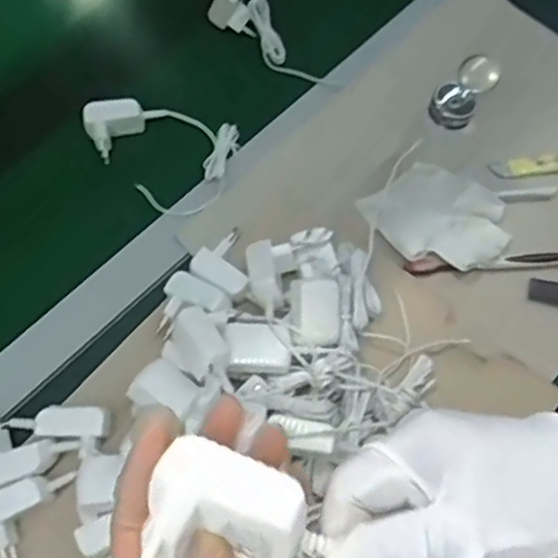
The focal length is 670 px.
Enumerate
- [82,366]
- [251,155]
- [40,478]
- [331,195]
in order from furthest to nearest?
[331,195], [251,155], [82,366], [40,478]

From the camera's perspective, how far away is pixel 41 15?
846 millimetres

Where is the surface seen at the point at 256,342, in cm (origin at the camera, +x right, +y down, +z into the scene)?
(-1.9, 5.3, 56.8)

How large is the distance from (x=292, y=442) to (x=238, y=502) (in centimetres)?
28.6

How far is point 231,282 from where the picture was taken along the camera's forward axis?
24.18 inches

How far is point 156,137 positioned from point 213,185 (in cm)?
9.1

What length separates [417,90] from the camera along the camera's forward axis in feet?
3.275

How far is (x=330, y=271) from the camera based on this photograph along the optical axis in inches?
25.23

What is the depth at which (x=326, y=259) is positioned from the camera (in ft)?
2.098

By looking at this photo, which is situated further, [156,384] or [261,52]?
[261,52]

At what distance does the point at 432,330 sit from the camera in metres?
0.636

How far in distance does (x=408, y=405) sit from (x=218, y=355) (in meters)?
0.159

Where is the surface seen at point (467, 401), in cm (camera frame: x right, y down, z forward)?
(17.2, 11.2, 61.6)

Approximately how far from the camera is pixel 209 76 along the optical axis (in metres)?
0.811

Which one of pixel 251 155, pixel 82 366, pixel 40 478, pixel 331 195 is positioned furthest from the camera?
pixel 331 195

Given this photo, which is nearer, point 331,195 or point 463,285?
point 463,285

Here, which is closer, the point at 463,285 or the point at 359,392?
the point at 359,392

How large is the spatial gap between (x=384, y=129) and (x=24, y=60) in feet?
1.579

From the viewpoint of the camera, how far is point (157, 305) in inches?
24.17

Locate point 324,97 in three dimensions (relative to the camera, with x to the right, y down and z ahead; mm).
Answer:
(51, -206, 745)

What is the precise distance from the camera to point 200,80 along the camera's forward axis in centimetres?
82.0

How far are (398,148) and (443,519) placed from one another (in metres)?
0.545

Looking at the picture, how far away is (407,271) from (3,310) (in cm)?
39.9
